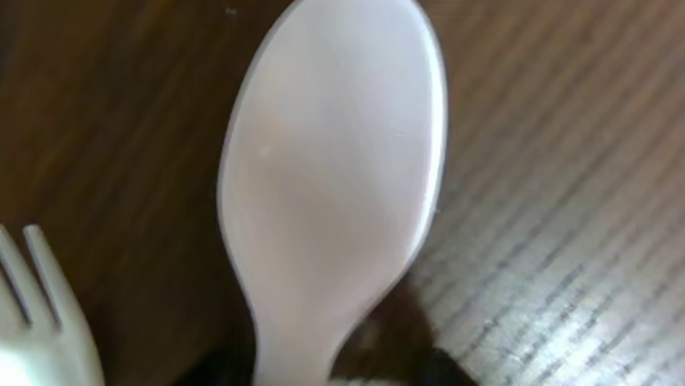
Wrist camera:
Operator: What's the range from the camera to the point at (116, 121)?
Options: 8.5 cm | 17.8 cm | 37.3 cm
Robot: 8.5 cm
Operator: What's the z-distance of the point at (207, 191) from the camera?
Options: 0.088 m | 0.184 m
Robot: 0.088 m
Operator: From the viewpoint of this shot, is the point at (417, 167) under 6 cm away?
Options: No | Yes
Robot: No
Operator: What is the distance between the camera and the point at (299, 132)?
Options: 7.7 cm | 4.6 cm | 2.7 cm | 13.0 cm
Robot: 7.7 cm
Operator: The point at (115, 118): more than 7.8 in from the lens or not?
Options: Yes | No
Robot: No
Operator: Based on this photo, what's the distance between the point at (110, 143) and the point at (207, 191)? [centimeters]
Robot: 1.8 cm
